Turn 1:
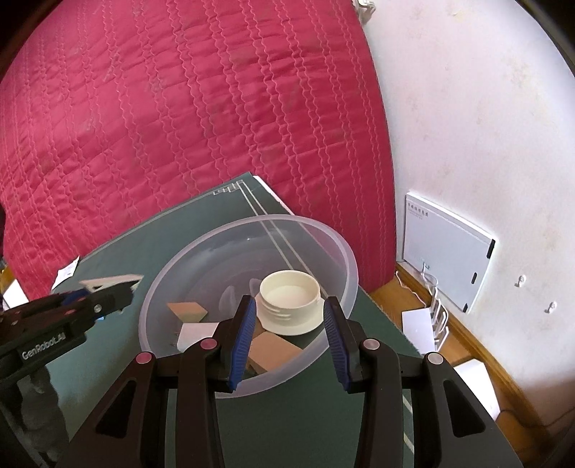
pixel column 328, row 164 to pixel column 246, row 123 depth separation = 11.8 cm
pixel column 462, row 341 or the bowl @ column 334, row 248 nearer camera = the bowl @ column 334, row 248
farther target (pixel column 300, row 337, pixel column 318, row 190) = pixel column 318, row 190
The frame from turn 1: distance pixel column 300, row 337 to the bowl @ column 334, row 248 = 9.4 cm
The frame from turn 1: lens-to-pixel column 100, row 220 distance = 49.8 cm
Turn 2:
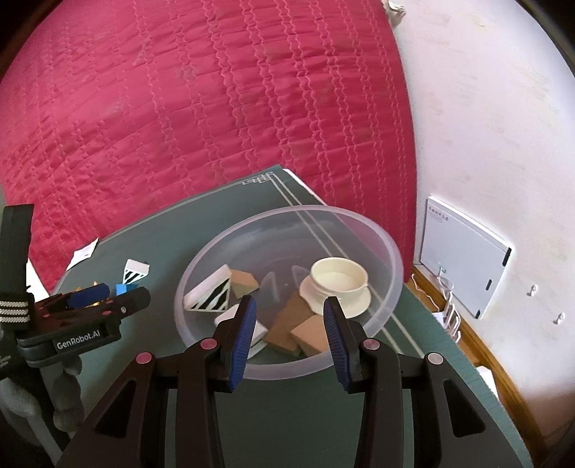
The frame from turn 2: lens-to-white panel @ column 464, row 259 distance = 60.3 cm
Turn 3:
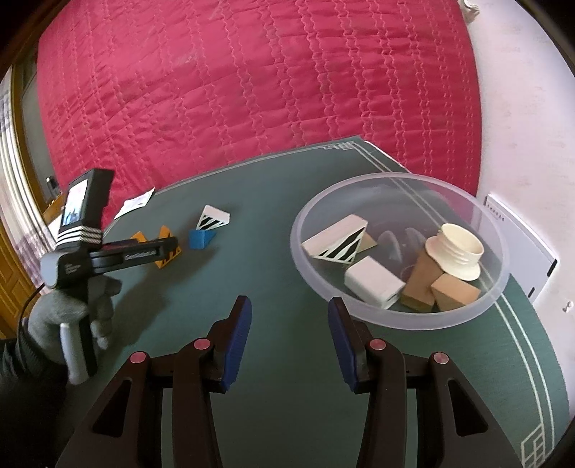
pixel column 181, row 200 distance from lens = 47.0 cm
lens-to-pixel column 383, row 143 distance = 55.3 cm
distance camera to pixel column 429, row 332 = 13.7 cm
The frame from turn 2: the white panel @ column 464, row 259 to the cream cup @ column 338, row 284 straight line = 72.0 cm
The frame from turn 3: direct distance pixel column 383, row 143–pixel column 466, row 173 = 37.8 cm
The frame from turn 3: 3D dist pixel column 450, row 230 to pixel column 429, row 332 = 9.9 cm
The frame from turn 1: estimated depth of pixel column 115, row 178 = 47.4 cm
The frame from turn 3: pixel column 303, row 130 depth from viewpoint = 54.8 cm
